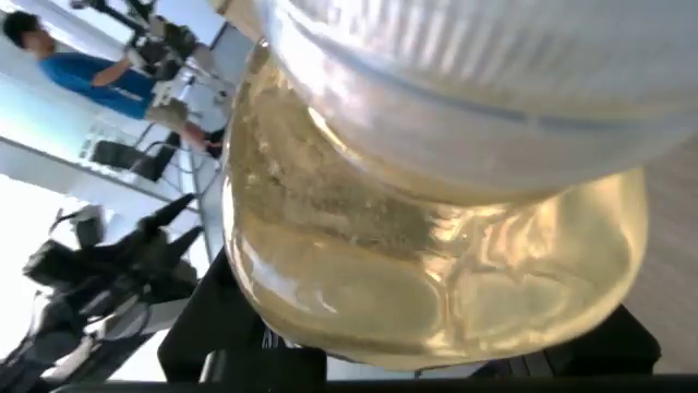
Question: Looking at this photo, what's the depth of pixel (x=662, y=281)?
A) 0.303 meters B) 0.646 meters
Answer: A

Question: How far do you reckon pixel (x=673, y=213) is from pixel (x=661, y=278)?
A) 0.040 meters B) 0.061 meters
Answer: B

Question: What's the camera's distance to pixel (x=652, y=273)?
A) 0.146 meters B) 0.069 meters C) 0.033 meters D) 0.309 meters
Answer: D

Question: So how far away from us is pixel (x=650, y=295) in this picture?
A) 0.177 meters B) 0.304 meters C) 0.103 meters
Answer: B

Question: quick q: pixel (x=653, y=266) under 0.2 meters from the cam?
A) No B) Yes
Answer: A

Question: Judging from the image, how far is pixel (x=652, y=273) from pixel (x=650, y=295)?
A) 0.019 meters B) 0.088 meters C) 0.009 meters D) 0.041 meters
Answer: A

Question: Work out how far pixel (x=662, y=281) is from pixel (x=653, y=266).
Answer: 0.013 meters

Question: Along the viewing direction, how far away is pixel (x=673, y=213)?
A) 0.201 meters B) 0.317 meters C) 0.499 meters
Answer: B

